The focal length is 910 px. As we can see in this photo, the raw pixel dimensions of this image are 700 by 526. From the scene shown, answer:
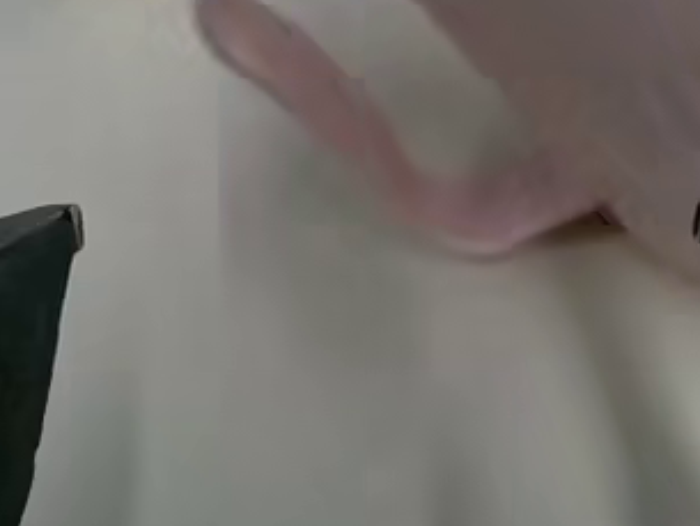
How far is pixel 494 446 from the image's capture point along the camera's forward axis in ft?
0.516

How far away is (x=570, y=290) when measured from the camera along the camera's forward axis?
6.47 inches

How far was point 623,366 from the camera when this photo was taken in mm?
154

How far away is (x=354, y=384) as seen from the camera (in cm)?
17.2

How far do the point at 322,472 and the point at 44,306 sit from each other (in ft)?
0.275

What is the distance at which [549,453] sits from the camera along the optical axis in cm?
15.3

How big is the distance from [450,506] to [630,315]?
44mm

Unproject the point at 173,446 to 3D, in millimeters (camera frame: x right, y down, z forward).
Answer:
(-34, 35, 178)

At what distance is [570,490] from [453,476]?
2.0cm

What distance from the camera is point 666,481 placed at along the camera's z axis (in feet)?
0.470

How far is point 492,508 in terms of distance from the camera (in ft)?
0.498

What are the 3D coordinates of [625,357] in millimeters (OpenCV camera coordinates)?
(46, 16, 155)

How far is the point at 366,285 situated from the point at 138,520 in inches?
2.40

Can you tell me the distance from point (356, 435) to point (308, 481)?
0.46 inches

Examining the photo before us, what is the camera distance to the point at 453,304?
0.565ft

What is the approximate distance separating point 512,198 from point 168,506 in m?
0.086

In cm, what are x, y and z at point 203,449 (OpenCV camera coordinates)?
(-2.8, 3.5, 17.6)

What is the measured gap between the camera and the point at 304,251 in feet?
0.622
